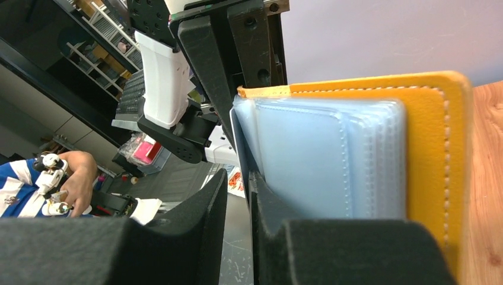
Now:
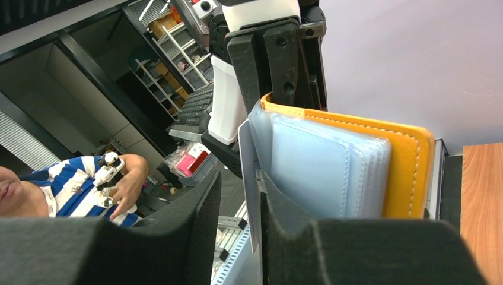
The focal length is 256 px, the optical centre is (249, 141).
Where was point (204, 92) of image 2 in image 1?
[141, 75]
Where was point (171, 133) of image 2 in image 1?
[113, 123]
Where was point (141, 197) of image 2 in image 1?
[94, 195]
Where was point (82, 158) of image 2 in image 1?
[11, 164]
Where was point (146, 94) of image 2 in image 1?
[87, 82]
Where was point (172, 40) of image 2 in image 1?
[106, 17]
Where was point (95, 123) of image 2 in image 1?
[31, 120]
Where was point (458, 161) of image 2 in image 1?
hidden
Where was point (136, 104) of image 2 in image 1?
[76, 94]
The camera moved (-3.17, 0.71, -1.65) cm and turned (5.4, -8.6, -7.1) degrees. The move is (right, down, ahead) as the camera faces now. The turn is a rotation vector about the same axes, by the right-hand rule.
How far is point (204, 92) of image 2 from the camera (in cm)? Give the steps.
In image 1: (141, 75)
Lens distortion: small
With the camera's turn undone = (141, 75) rotated by (-5.4, 8.6, 7.1) degrees = (192, 93)
Parallax in x = 192 − 204 = -12 px
Pixels from centre = 192 − 249 = -57 px
Depth = (focal length × move right − pixels from centre × move ahead) ÷ parallax = (256 × (-3.17) − (-57) × (-1.65)) ÷ (-12) = (-811.52 − 94.05) ÷ (-12) = -905.57 ÷ (-12) = 75.5 cm
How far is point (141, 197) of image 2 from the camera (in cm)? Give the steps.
In image 1: (94, 195)
Lens distortion: small
With the camera's turn undone = (94, 195) rotated by (-5.4, 8.6, 7.1) degrees = (134, 199)
Parallax in x = 134 − 141 = -7 px, too small to triangulate
Depth ≈ 107.0 cm
